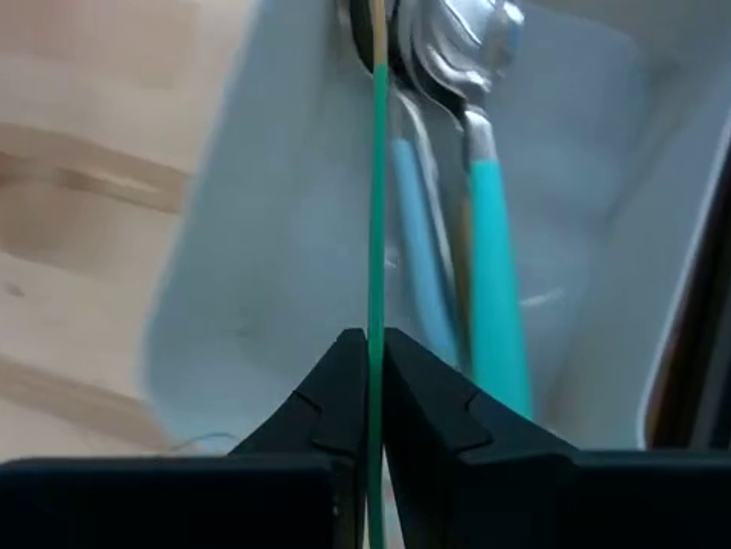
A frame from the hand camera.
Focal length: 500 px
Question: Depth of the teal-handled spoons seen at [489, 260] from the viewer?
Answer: ~0.175 m

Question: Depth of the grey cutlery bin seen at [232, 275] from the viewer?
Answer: ~0.209 m

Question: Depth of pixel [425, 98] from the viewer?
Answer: ~0.195 m

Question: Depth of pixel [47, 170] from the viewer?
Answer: ~0.215 m

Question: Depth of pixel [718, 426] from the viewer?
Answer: ~0.182 m

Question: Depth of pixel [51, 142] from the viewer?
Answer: ~0.215 m

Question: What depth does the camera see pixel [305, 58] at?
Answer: ~0.211 m

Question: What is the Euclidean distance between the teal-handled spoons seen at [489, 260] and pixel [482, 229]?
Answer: ~0.011 m

